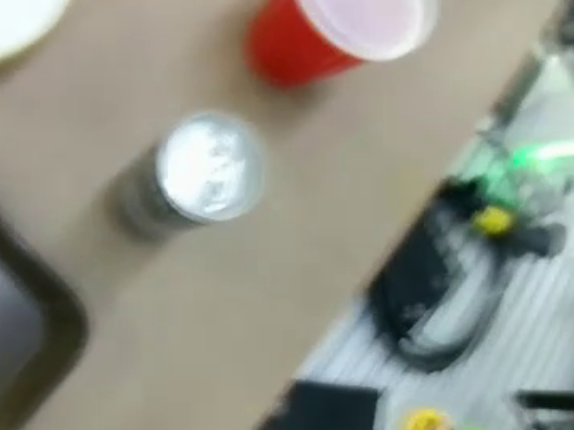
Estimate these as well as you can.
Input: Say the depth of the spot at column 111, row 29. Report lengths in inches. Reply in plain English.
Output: The camera sees the spot at column 111, row 29 at a depth of 13.0 inches.
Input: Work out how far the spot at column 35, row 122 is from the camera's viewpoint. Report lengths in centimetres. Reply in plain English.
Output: In this image, the depth of the spot at column 35, row 122 is roughly 30.4 centimetres.
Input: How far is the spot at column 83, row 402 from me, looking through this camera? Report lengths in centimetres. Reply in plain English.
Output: From the lens, the spot at column 83, row 402 is about 30.4 centimetres away.
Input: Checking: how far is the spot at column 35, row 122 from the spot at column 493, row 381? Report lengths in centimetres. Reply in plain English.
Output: The vector from the spot at column 35, row 122 to the spot at column 493, row 381 has a length of 61.3 centimetres.
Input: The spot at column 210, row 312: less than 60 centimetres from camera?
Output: yes
